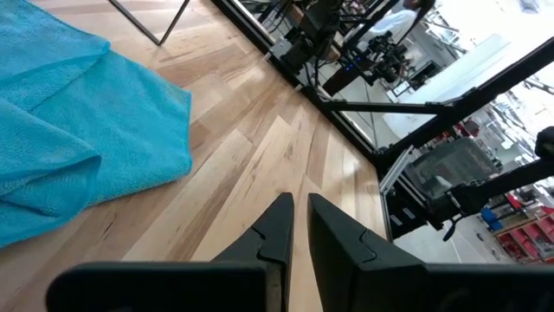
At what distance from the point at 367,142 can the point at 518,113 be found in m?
4.32

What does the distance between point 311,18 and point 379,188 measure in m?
0.43

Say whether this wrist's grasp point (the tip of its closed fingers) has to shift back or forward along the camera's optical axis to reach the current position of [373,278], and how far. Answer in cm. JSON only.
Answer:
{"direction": "back", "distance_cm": 5.8}

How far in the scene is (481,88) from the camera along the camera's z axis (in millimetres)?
618

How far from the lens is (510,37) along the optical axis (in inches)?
137.36

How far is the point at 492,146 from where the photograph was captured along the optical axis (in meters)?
3.91

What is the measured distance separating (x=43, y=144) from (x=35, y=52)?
112mm

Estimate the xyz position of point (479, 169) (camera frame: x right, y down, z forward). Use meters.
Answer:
(2.084, 0.114, 2.877)

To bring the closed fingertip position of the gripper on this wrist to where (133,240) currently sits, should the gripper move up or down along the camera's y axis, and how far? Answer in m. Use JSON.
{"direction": "down", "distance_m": 0.043}

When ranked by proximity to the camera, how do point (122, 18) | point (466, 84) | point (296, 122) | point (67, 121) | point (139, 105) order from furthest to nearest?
point (466, 84), point (296, 122), point (122, 18), point (139, 105), point (67, 121)

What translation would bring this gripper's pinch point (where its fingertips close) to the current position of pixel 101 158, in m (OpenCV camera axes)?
(-0.141, -0.019, 0.095)

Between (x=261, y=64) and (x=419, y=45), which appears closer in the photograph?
(x=261, y=64)

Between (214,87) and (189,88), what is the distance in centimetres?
5.5

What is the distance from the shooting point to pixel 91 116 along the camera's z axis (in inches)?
9.58

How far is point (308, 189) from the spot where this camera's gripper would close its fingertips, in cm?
34.0

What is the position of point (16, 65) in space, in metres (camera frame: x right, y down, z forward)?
(-0.206, -0.073, 0.218)

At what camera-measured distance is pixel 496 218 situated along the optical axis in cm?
445.1

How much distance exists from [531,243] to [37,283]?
5.64 metres

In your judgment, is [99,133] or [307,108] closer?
[99,133]

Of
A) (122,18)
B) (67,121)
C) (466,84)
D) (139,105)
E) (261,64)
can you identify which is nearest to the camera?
(67,121)

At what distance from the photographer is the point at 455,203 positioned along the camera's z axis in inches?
29.35

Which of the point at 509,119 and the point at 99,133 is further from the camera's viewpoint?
the point at 509,119

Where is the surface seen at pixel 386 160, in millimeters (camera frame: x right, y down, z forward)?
(287, 6, 746)

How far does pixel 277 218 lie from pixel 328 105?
675mm

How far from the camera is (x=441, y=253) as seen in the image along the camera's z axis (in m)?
3.02

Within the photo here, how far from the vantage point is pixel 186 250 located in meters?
0.23

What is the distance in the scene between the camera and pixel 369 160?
762mm
